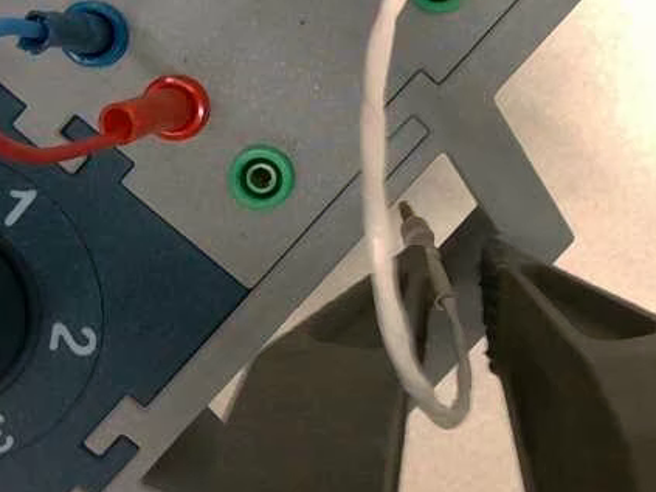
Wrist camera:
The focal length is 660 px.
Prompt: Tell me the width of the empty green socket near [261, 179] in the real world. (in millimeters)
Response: 14 mm

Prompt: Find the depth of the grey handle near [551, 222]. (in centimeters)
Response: 15.0 cm

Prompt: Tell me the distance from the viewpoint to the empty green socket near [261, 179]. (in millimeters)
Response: 145 mm

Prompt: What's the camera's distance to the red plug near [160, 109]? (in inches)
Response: 4.8 in

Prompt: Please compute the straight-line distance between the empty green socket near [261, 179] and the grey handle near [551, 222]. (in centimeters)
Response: 6.6 cm

